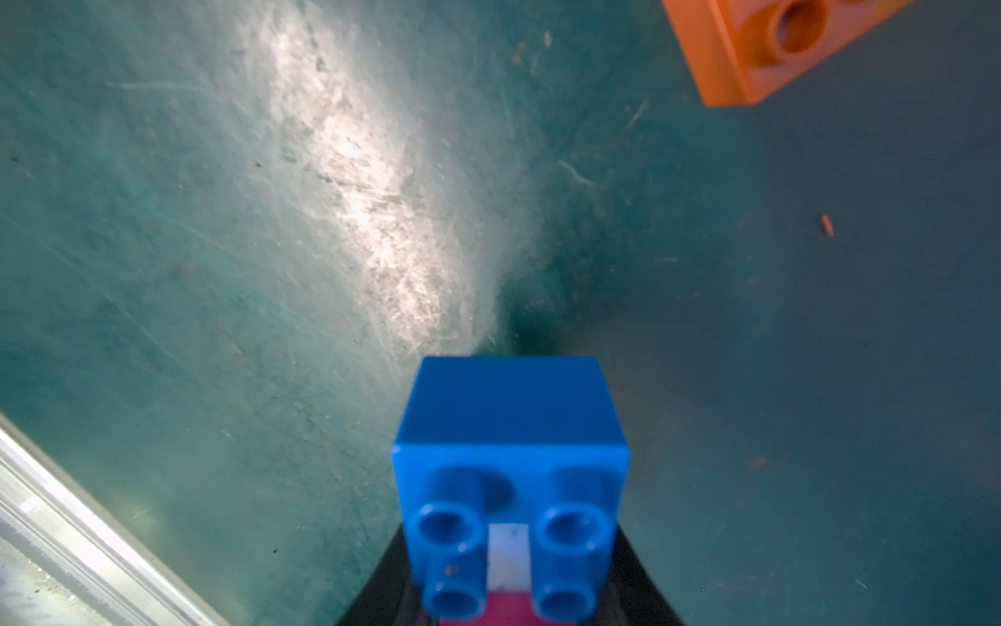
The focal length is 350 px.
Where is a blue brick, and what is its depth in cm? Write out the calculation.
Pixel: (509, 450)
Endpoints: (398, 489), (622, 489)
Apparent size = 622 - 398 = 224 px
Actual size ≈ 4.0 cm
Depth = focal length × actual size / apparent size = 350 × 4.0 / 224 = 6.2 cm
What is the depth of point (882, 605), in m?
0.144
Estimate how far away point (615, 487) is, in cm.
6.3
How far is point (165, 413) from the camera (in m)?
0.138
